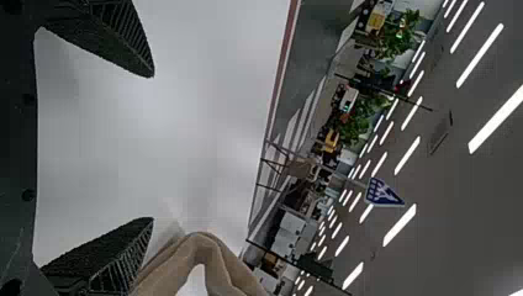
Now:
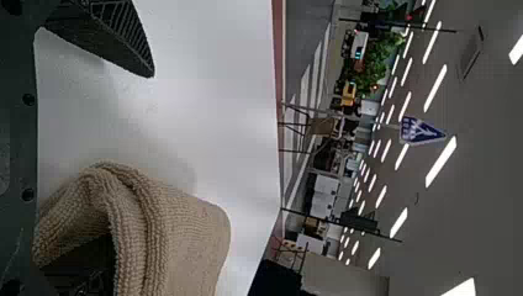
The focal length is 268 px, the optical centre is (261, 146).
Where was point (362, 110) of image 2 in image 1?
[340, 157]
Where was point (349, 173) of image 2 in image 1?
[317, 215]
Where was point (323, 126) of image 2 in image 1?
[299, 170]
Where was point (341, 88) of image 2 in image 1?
[324, 134]
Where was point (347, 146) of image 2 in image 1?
[319, 189]
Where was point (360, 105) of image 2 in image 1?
[340, 153]
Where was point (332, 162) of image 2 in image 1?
[302, 202]
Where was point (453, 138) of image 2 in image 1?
[413, 206]
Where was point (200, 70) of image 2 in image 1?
[214, 174]
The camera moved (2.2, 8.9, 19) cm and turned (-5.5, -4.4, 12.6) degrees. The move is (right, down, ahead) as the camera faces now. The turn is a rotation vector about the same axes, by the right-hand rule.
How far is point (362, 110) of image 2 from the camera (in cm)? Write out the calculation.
In image 1: (340, 157)
Lens distortion: small
Without the rotation = (340, 157) rotated by (5.5, 4.4, -12.6) degrees = (361, 111)
Disparity in x = 361 - 362 = -1 px, too small to triangulate
Depth ≈ 968.3 cm
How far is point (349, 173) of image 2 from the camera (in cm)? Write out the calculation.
In image 1: (317, 215)
Lens distortion: small
Without the rotation = (317, 215) rotated by (5.5, 4.4, -12.6) degrees = (349, 173)
Disparity in x = 349 - 349 = 0 px, too small to triangulate
Depth ≈ 957.6 cm
